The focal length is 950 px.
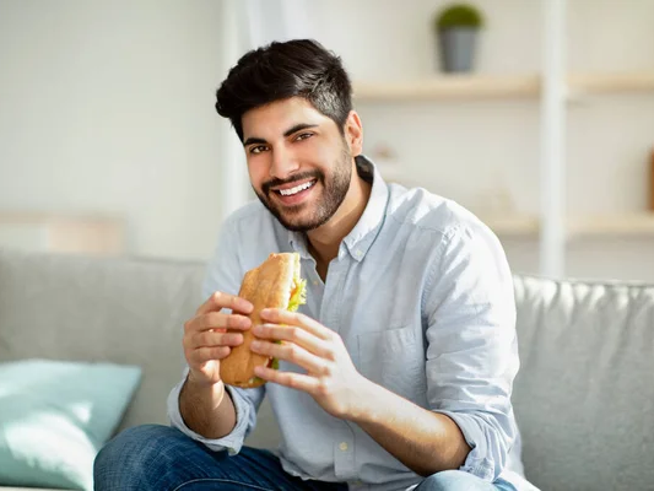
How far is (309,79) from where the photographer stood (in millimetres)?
1759

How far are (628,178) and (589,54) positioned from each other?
553 millimetres

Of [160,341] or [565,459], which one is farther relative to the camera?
[160,341]

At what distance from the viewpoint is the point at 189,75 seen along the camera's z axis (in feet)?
14.1

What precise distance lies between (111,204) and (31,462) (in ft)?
8.35

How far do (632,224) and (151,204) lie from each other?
6.95ft

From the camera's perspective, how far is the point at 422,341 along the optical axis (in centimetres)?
168

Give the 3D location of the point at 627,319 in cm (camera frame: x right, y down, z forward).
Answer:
(62, 15, 196)

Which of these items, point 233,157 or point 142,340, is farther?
point 233,157

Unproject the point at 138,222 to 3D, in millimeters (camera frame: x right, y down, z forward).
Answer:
(-876, -105, 4379)

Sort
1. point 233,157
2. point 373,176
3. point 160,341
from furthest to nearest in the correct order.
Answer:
point 233,157 → point 160,341 → point 373,176

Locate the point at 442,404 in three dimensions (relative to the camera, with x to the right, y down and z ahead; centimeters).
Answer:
(19, 26, 156)

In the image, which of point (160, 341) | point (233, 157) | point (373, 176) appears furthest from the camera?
point (233, 157)

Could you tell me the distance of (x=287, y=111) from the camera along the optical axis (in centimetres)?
173

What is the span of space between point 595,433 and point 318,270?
65 centimetres

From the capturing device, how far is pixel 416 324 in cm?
167

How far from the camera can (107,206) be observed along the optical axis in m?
4.40

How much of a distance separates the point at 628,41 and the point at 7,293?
110 inches

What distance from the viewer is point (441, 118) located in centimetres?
415

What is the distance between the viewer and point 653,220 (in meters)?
3.66

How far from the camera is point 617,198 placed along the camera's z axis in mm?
4017

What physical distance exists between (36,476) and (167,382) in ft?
1.28

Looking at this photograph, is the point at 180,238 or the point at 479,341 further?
the point at 180,238
